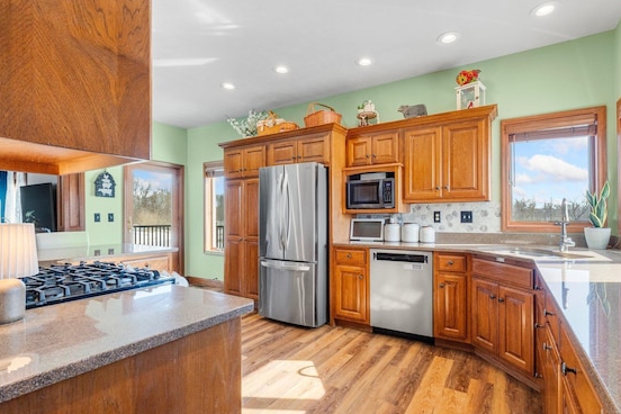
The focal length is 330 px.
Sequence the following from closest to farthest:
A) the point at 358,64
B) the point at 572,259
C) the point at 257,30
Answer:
the point at 572,259 < the point at 257,30 < the point at 358,64

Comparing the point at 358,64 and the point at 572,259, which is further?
the point at 358,64

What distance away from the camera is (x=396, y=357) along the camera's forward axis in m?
2.58

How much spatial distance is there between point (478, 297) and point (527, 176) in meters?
1.28

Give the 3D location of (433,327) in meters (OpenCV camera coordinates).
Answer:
(1.08, 1.06, 2.75)

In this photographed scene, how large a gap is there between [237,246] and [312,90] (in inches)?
84.5

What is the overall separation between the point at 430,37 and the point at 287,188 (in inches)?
74.5

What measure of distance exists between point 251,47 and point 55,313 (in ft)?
8.38

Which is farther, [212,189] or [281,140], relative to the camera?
[212,189]

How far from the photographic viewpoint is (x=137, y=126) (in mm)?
1027

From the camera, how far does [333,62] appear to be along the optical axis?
3.16m

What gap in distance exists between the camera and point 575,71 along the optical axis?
266 centimetres

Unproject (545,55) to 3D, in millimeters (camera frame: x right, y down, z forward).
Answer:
(2073, -1332, 2783)

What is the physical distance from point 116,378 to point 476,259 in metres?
2.48

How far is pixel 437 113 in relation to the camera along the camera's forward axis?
324 cm

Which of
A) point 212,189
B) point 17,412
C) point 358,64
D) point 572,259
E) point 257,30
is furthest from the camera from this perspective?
point 212,189

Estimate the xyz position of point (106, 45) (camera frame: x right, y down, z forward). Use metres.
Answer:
(-0.57, -0.45, 0.96)

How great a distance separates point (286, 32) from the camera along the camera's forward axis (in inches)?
105

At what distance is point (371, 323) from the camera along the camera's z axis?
3.08 meters

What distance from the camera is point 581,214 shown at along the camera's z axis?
8.71ft

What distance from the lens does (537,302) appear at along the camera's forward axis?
6.52ft

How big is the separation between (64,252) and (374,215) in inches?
109

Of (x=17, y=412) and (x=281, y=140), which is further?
(x=281, y=140)
